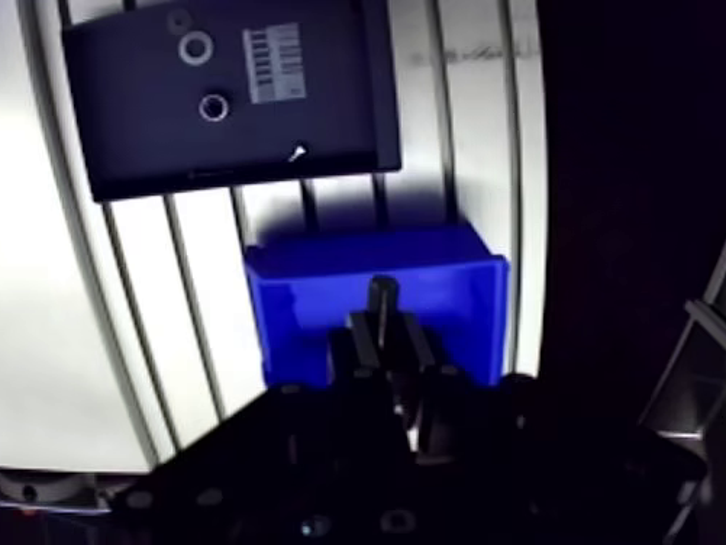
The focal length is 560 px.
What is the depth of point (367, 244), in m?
0.37
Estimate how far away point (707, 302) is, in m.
1.31
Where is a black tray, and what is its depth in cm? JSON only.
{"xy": [135, 136], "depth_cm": 37.1}
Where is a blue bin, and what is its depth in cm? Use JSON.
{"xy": [307, 305], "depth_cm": 41.9}
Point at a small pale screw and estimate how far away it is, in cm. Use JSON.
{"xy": [299, 150], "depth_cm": 35.8}
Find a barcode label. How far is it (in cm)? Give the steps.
Location: (274, 61)
Edge pixels: (247, 67), (302, 60)
Size in pixels = √((302 − 247)² + (67 − 60)²) = 55 px
Physical size ≈ 3.6 cm
Distance from the camera = focal length × physical size / size in pixels = 560 × 3.6 / 55 = 36.7 cm
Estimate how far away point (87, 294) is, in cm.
42.1
